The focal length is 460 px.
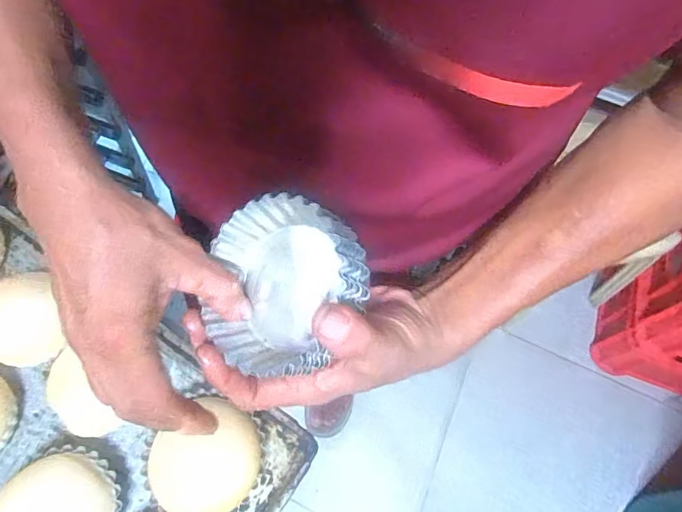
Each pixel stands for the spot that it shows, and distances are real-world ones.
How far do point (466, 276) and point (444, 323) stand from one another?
3.6 centimetres

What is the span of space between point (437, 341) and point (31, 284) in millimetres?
370

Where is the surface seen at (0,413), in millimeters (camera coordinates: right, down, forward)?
(-297, 136, 389)

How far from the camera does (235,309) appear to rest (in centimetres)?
27.9

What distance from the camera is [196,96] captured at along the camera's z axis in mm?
244

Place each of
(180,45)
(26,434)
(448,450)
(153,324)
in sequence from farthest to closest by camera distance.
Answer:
(448,450) → (26,434) → (153,324) → (180,45)

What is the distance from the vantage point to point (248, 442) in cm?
37.6

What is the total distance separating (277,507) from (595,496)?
1079 mm

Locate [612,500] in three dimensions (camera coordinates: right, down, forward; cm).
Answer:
(64.2, 57.9, 115.3)

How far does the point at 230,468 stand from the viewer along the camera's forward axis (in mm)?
368

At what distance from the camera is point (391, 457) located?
1.155m

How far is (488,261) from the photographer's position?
30.9cm

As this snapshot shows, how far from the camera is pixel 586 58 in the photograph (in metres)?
0.192

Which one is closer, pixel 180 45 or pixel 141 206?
pixel 180 45

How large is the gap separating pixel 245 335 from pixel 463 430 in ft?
3.318

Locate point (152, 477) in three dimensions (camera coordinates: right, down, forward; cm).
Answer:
(-15.3, 17.7, 36.7)

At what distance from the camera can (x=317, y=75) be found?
0.225m

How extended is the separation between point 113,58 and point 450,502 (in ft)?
3.793

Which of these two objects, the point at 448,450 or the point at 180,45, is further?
the point at 448,450

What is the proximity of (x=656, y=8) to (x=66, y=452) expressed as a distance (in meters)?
0.470

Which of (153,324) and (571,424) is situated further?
(571,424)

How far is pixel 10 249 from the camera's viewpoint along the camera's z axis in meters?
0.461

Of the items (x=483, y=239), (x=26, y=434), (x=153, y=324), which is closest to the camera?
(x=153, y=324)
